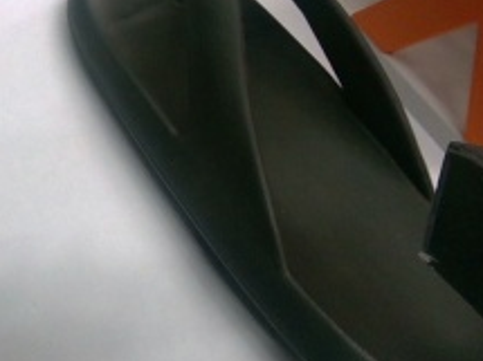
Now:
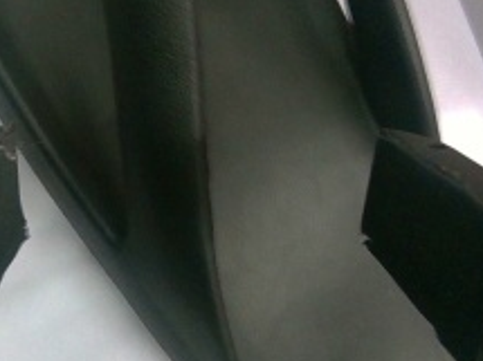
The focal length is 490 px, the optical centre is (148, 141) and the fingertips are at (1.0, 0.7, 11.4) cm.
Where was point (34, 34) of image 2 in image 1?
[132, 58]
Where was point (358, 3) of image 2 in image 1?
[344, 70]
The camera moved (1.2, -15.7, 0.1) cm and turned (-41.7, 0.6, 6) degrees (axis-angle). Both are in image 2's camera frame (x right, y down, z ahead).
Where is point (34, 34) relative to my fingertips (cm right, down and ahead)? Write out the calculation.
Same point in image 1: (132, 58)
Lens distortion: small
Corrected for the turn = (132, 58) rotated by (41.7, -0.6, -6) degrees = (75, -465)
Disparity in y = -465 - 34 = -499 px
Pixels from centre = -465 - 141 = -606 px
Depth = (focal length × move down - pixels from centre × move ahead) / disparity = (490 × (-15.7) - (-606) × 0.1) / (-499) = (-7693 - (-60.6)) / (-499) = -7632.4 / (-499) = 15.3 cm
Right of the camera = (x - centre x) × depth / focal length = (34 - 148) × 15.3 / 490 = -3.6 cm
Down from the camera = (y - centre y) × depth / focal length = (34 - 141) × 15.3 / 490 = -3.3 cm
From the fingertips = (right, down, depth) - fingertips = (-3.6, -3.3, 15.3) - (1.0, 0.7, 11.4) = (-4.6, -4.0, 3.9) cm
Between the fingers? no
